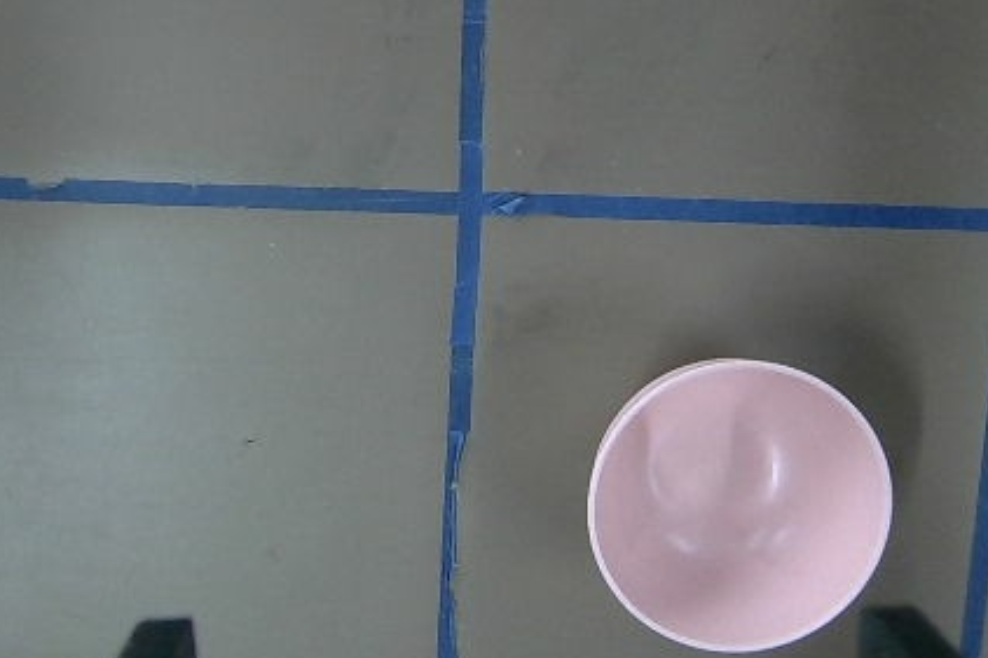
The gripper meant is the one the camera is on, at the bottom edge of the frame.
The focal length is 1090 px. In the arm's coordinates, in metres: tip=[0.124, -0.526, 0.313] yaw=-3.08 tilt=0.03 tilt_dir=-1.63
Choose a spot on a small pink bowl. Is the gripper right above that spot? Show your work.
Small pink bowl: at (741, 502)
Where the gripper would land: (471, 330)
Gap right in the picture: about 0.117 m
Gap up in the picture: about -0.080 m
Picture right, in the arm's axes = (cos(yaw), sin(yaw)) = (cos(-3.08), sin(-3.08)) = (-0.998, -0.062)
Picture up, in the arm's axes = (-sin(yaw), cos(yaw)) = (0.062, -0.998)
Move = gap right * picture right + gap up * picture up = 0.117 * (-0.998, -0.062) + (-0.080) * (0.062, -0.998) = (-0.122, 0.073) m
New position = tip + move = (0.124, -0.526) + (-0.122, 0.073) = (0.002, -0.453) m
Length of the move = sqrt((-0.122)^2 + 0.073^2) = 0.142 m
Lined up (within 0.02 m)? 0.142 >= 0.02, so no
